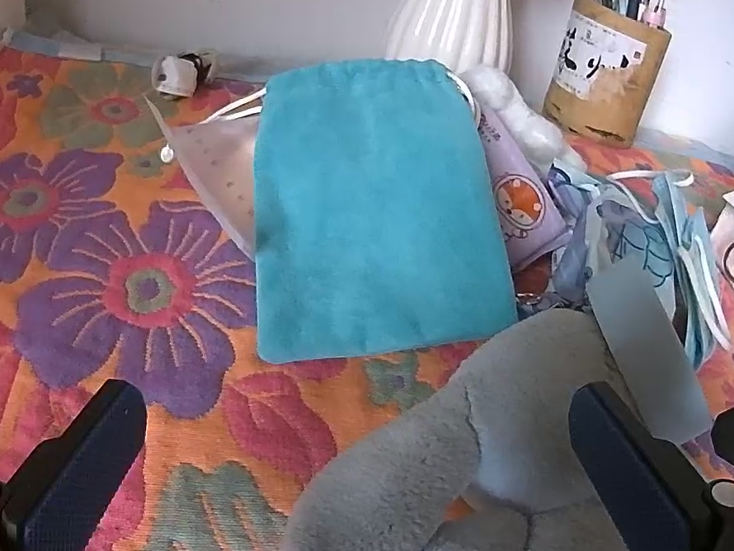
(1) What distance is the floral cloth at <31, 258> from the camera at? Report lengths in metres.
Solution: 0.189 m
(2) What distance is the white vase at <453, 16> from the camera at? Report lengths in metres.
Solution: 0.294 m
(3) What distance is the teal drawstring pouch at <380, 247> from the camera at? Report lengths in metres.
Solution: 0.207 m
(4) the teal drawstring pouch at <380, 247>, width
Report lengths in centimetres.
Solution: 10.0 cm
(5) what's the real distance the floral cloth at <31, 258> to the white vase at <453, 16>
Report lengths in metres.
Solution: 0.272 m
